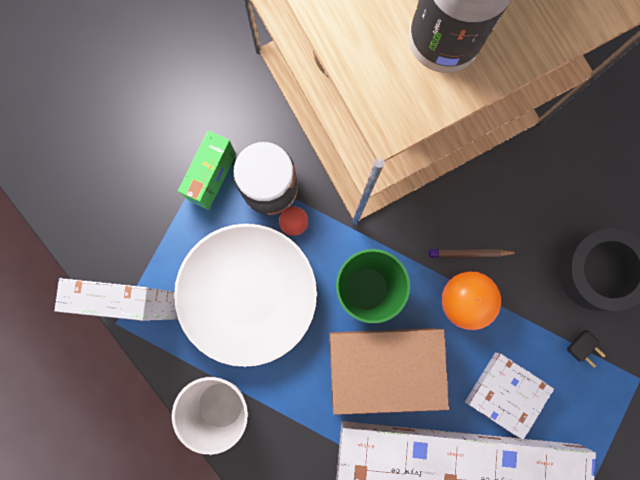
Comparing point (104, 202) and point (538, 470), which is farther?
point (104, 202)

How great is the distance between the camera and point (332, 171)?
921 millimetres

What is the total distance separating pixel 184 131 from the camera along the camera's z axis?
0.937m

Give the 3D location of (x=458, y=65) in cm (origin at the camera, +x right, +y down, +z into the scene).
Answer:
(11.4, -14.4, 54.7)

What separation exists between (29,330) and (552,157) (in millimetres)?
1050

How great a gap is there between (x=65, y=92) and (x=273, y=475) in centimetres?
60.6

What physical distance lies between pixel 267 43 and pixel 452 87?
1.511ft

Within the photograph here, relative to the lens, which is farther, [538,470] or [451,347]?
[451,347]

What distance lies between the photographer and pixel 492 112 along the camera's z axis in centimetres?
74.5

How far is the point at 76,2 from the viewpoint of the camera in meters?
0.958

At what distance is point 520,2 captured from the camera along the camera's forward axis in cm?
56.9

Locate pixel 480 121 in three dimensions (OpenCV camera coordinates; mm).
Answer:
(180, -133, 743)

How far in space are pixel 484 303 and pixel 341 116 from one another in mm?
303

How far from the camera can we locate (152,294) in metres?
0.756

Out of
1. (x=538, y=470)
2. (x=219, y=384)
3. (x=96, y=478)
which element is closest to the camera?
(x=538, y=470)

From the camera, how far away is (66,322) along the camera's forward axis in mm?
1574

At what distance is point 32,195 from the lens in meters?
0.927
